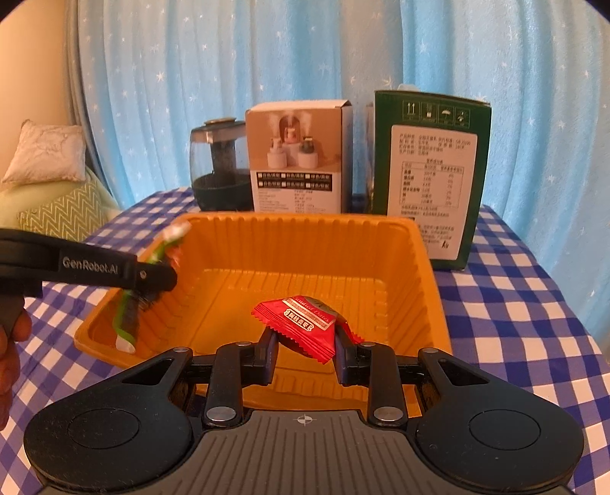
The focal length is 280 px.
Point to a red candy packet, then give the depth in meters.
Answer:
(301,324), 0.133 meters

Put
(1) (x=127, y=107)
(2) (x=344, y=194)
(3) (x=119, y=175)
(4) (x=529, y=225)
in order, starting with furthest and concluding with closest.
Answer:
(3) (x=119, y=175) → (1) (x=127, y=107) → (4) (x=529, y=225) → (2) (x=344, y=194)

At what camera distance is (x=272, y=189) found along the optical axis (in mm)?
401

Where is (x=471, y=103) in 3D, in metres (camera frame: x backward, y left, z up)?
(-0.215, -0.166, 0.159)

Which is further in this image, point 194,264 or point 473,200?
point 194,264

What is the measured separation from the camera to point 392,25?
373 mm

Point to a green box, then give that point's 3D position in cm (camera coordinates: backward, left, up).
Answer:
(431, 175), at (-26.5, -13.1, 9.1)

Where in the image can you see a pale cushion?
(45, 156)

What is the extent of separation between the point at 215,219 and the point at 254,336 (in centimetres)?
14.3

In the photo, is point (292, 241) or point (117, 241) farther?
point (117, 241)

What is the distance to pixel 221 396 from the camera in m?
0.063

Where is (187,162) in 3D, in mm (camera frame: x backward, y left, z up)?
(-873, 401, 344)

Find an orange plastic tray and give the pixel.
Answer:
[397, 244]

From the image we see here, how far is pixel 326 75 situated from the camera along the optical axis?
1.950 feet

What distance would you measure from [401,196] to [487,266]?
0.164m

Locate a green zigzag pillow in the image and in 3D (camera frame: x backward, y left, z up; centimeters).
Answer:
[65, 213], at (-84.0, 97.2, 20.2)

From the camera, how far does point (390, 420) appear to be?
0.178ft

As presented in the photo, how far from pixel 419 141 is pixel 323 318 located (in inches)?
8.39

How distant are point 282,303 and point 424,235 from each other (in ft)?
0.731

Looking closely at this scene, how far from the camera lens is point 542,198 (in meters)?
0.466

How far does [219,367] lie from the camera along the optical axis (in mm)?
77

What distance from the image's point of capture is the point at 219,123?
424mm
